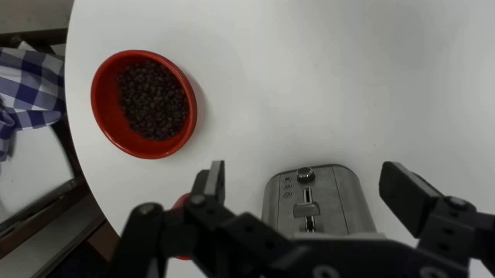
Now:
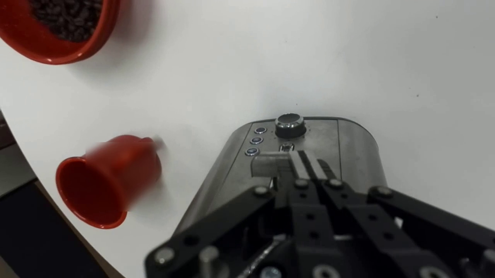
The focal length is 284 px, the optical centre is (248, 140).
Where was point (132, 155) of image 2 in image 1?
hidden
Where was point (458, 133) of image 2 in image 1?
[404, 162]
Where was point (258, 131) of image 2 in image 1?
[286, 180]
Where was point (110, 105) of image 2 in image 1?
[177, 175]
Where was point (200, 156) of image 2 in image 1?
[245, 199]
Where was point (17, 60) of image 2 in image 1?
[107, 153]
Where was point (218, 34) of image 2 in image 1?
[251, 124]
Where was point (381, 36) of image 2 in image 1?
[349, 116]
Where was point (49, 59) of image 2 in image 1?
[151, 156]
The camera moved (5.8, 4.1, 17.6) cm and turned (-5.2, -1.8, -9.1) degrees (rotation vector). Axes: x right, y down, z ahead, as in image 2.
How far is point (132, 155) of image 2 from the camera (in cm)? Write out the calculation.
In image 1: hidden, so can't triangulate
Estimated depth ≈ 32.5 cm
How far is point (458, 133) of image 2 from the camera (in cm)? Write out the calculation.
In image 1: (404, 162)
Lens distortion: small
Without the rotation = (404, 162) rotated by (5.2, 1.8, 9.1) degrees = (411, 162)
Disparity in x = 411 − 458 = -47 px
Pixels from centre = 411 − 248 = 163 px
Depth = (focal length × move right − pixels from centre × move ahead) ÷ disparity = (284 × 5.8 − 163 × 17.6) ÷ (-47) = (1647.2 − 2868.8) ÷ (-47) = -1221.6 ÷ (-47) = 26.0 cm
